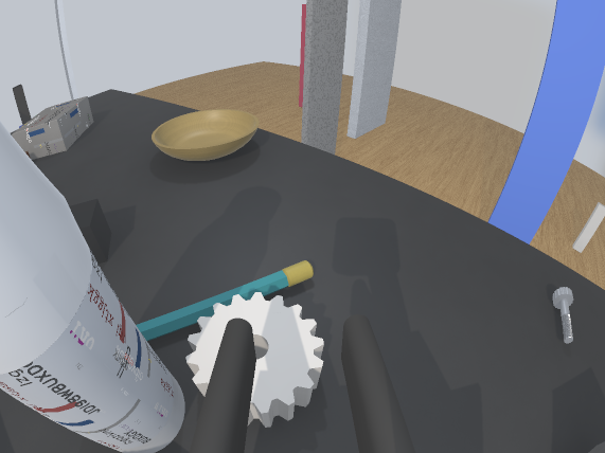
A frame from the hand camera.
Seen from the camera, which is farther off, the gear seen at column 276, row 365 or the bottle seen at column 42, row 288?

gear

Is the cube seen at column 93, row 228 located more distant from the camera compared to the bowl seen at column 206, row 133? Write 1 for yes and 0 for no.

0

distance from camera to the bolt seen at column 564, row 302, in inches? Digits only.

5.1

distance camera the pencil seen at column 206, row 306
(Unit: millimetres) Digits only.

128

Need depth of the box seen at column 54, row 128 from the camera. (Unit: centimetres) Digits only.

26.0

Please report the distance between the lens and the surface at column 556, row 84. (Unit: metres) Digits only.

0.797

